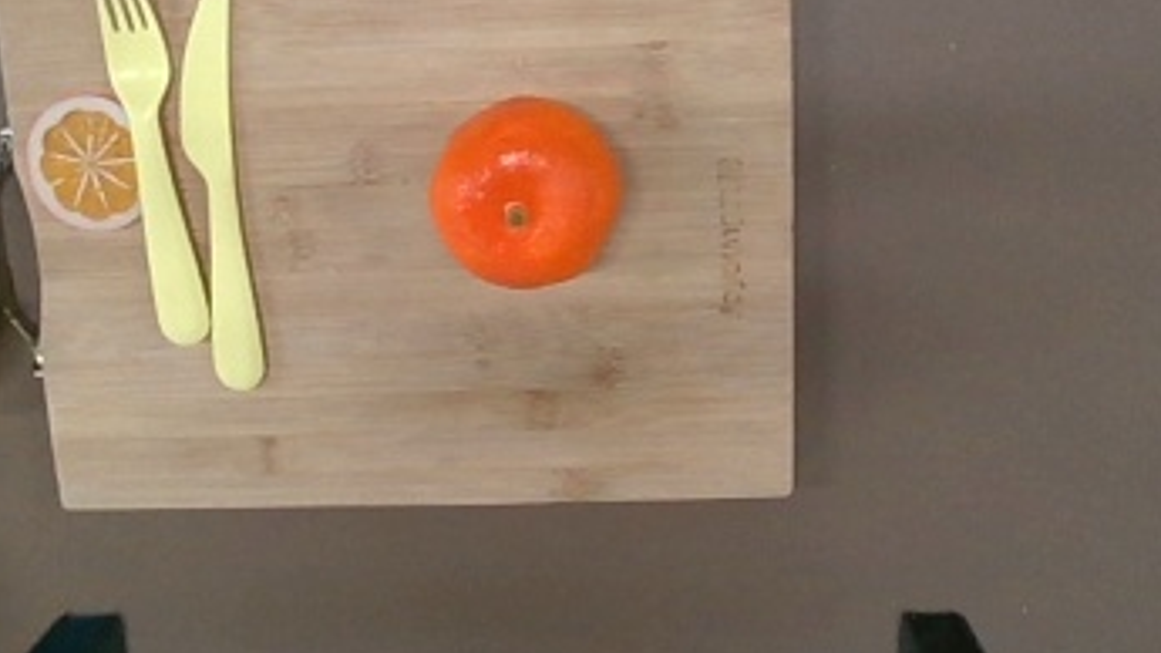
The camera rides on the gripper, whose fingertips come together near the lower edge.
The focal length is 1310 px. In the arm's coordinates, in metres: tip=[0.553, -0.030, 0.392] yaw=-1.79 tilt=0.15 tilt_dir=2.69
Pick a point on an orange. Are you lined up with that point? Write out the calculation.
Orange: at (526, 183)
Going straight down, the gripper lands at: (605, 78)
Gap right in the picture ~ -0.029 m
Gap up in the picture ~ -0.029 m
Picture right, in the arm's axes = (cos(yaw), sin(yaw)) = (cos(-1.79), sin(-1.79)) = (-0.217, -0.976)
Picture up, in the arm's axes = (-sin(yaw), cos(yaw)) = (0.976, -0.217)
Move = gap right * picture right + gap up * picture up = -0.029 * (-0.217, -0.976) + (-0.029) * (0.976, -0.217) = (-0.022, 0.035) m
New position = tip + move = (0.553, -0.030) + (-0.022, 0.035) = (0.531, 0.005) m
Length of the move = sqrt((-0.022)**2 + 0.035**2) = 0.041 m
Lined up (within 0.02 m)? 0.041 >= 0.02, so no
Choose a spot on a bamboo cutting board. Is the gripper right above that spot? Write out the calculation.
Bamboo cutting board: at (422, 385)
Going straight down, the gripper lands at: (605, 78)
Gap right in the picture ~ -0.083 m
Gap up in the picture ~ -0.133 m
Picture right, in the arm's axes = (cos(yaw), sin(yaw)) = (cos(-1.79), sin(-1.79)) = (-0.217, -0.976)
Picture up, in the arm's axes = (-sin(yaw), cos(yaw)) = (0.976, -0.217)
Move = gap right * picture right + gap up * picture up = -0.083 * (-0.217, -0.976) + (-0.133) * (0.976, -0.217) = (-0.112, 0.110) m
New position = tip + move = (0.553, -0.030) + (-0.112, 0.110) = (0.441, 0.080) m
Length of the move = sqrt((-0.112)**2 + 0.110**2) = 0.157 m
Lined up (within 0.02 m)? 0.157 >= 0.02, so no
